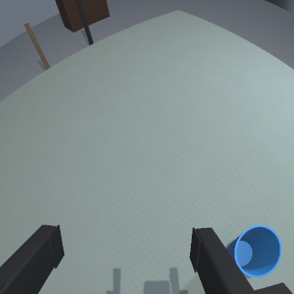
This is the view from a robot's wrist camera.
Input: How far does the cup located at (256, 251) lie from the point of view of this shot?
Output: About 283 millimeters
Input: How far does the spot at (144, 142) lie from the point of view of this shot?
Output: About 435 millimeters
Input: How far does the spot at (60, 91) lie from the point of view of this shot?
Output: About 556 millimeters
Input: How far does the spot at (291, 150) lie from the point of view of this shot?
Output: About 390 millimeters
